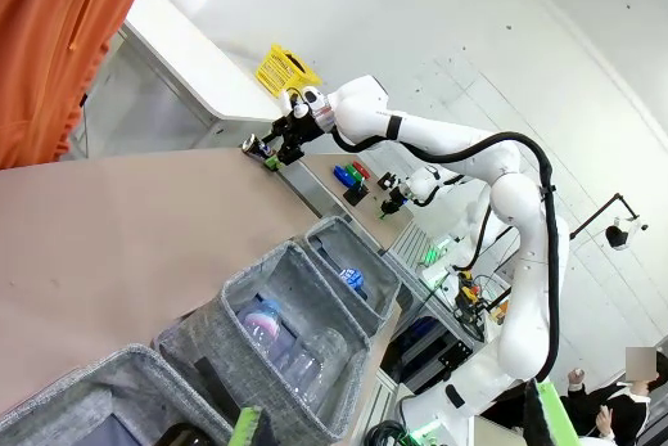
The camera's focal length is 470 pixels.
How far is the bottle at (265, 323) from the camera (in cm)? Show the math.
Real size ≈ 5.6 cm
Endpoints: (251, 309), (278, 336)
Size in the image = √((278 − 251)² + (336 − 309)²) = 38 px
Depth = focal length × real size / size in the image = 470 × 5.6 / 38 = 69.3 cm
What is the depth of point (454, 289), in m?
2.19
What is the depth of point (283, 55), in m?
2.05
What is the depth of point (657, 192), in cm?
306.8
